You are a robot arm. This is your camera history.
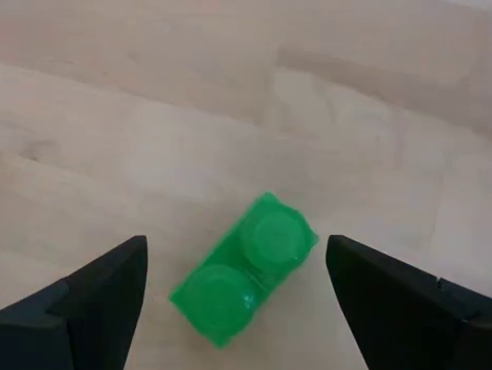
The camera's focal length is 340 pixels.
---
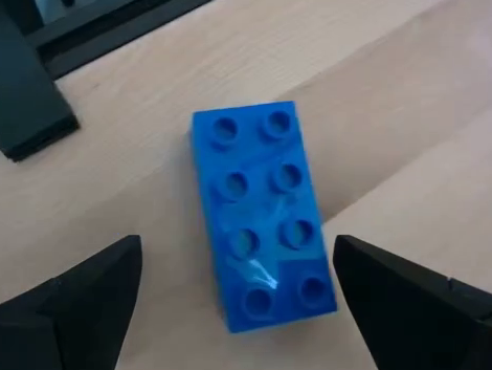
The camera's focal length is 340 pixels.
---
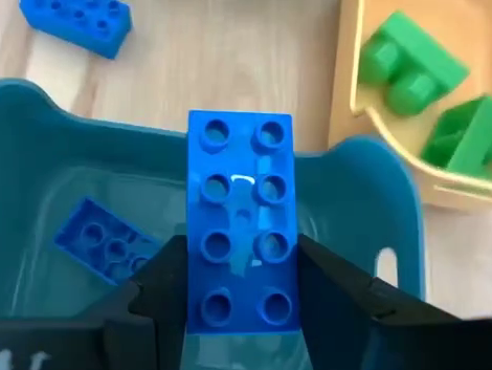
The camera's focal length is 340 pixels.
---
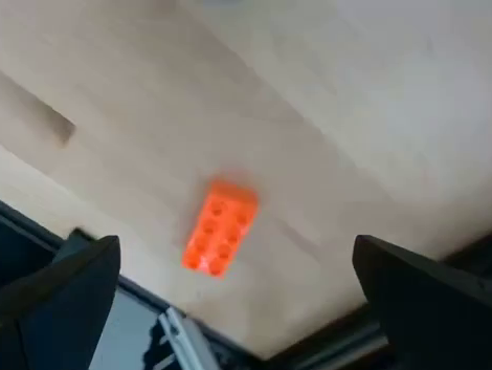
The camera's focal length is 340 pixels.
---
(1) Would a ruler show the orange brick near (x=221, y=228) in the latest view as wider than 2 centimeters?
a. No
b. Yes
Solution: b
